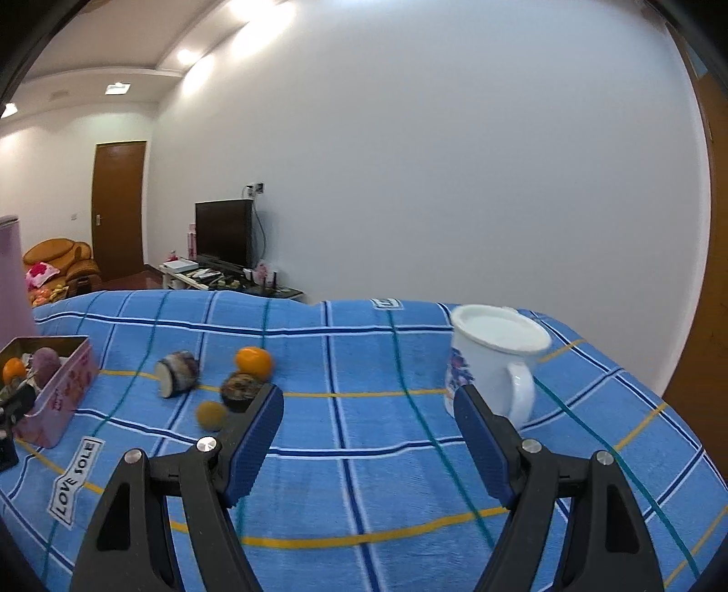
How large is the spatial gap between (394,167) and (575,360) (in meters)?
1.161

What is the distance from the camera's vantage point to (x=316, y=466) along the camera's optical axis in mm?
188

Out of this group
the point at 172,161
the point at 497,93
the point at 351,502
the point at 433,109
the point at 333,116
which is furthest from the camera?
the point at 172,161

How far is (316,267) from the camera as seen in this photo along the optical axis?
1.537 meters

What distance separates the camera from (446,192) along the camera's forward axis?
1.082 meters

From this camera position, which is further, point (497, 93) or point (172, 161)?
point (172, 161)

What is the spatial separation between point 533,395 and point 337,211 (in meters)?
1.360

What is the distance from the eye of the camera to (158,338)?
280mm

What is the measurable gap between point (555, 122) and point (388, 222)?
909mm

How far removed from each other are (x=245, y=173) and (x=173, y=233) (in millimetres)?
1541

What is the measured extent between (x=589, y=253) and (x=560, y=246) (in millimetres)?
133

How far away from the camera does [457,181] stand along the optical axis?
41.14 inches

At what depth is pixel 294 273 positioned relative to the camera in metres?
1.627

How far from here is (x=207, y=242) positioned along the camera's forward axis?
185.5cm

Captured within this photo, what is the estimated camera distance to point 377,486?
174 millimetres

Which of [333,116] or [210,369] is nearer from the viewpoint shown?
[210,369]

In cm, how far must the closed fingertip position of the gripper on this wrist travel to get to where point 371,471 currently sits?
10.1

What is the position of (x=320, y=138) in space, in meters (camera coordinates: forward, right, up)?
(1.315, -0.259, 0.967)

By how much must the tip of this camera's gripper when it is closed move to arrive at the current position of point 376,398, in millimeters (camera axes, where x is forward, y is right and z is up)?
(148, 9, -50)

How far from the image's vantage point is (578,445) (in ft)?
0.614

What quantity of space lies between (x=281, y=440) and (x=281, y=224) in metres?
1.599

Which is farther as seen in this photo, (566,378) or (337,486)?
(566,378)

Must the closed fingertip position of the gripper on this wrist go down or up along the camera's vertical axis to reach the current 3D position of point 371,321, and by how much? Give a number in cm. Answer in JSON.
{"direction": "up", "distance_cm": 2.8}

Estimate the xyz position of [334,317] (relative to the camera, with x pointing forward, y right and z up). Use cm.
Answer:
(33.2, -3.8, -0.4)

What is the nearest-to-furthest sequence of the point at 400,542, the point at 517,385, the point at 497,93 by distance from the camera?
the point at 400,542 → the point at 517,385 → the point at 497,93

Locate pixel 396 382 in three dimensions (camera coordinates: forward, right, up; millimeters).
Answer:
(304, 33, -76)

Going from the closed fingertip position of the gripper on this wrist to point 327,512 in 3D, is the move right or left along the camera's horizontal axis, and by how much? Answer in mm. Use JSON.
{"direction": "left", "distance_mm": 27}
